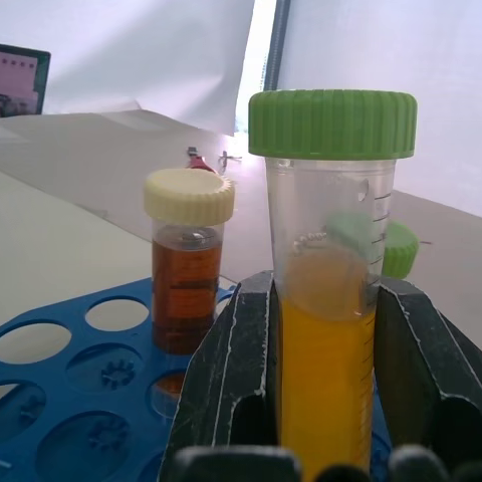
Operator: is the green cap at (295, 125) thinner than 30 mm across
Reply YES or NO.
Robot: YES.
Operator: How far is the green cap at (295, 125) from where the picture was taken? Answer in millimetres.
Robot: That's 71 mm.
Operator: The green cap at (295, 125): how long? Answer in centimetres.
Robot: I'd put the green cap at (295, 125) at 3.2 cm.
